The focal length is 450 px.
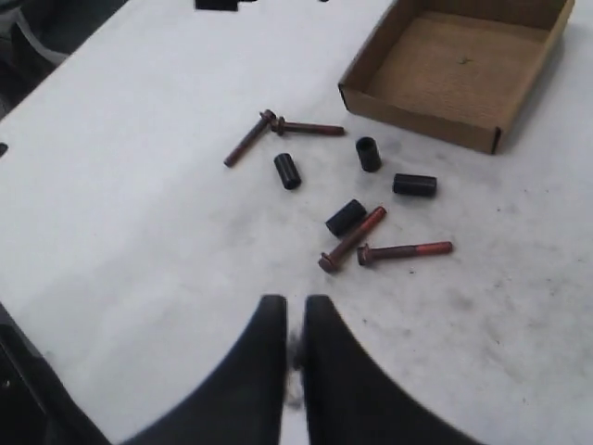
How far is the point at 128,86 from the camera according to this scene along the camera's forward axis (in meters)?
0.59

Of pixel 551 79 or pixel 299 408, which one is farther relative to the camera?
pixel 551 79

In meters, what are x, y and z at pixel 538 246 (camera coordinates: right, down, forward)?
(0.181, 0.032, 0.343)

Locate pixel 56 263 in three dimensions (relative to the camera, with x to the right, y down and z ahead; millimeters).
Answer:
(-252, 64, 481)

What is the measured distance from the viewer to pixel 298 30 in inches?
21.25

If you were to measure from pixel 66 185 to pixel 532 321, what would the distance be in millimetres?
494

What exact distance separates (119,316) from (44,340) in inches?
3.18

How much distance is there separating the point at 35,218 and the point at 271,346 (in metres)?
0.52

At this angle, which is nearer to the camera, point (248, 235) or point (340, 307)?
point (340, 307)

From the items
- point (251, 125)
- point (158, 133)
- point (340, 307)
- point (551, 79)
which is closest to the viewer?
point (340, 307)

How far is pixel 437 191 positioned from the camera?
388 mm

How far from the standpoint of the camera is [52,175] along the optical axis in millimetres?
548

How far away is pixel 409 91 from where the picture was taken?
0.44 meters

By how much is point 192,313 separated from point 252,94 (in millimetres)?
250

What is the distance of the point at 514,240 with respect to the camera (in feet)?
1.15

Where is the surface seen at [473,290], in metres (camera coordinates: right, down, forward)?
(0.133, 0.066, 0.342)

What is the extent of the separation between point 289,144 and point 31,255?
30.6 centimetres

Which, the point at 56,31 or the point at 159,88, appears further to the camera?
the point at 56,31

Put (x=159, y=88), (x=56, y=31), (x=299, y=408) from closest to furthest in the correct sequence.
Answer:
(x=299, y=408) < (x=159, y=88) < (x=56, y=31)

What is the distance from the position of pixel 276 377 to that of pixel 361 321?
0.29 metres

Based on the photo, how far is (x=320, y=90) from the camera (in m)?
0.48

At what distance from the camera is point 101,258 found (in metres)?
0.47

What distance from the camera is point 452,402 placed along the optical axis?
31.3 cm
